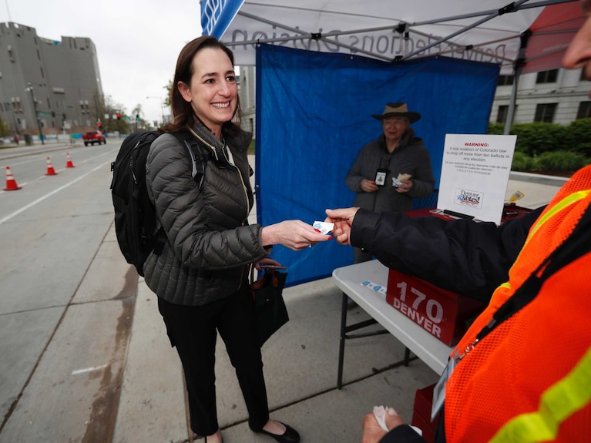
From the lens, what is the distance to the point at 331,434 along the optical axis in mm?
2068

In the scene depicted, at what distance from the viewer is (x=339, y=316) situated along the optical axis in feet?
11.0

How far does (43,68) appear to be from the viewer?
66691mm

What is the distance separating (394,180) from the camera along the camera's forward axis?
9.71 ft

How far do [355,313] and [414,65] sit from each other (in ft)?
9.73

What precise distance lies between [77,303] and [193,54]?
3.36m

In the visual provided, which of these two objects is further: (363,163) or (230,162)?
(363,163)

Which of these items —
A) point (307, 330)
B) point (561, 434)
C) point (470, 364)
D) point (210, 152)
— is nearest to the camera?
point (561, 434)

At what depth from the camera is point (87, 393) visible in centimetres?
234

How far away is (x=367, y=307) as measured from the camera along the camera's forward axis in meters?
1.77

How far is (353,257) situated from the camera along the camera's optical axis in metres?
3.94

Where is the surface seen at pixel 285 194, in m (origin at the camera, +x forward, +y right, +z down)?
(3.36, -0.11, -0.29)

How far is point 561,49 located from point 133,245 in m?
5.11

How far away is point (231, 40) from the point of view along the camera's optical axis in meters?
2.90

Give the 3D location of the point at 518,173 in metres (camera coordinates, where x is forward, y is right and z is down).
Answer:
(11.99, 8.46, -1.81)

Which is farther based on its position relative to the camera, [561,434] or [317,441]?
[317,441]

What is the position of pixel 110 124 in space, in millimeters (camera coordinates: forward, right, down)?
(76581, -47053, -24645)

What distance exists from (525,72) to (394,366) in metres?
4.61

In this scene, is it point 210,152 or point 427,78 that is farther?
point 427,78

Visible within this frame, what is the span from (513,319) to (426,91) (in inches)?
154

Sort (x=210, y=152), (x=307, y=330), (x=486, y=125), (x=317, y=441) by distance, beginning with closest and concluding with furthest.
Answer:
(x=210, y=152) < (x=317, y=441) < (x=307, y=330) < (x=486, y=125)

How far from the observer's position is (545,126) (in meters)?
15.1

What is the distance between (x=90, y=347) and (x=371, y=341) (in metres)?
2.65
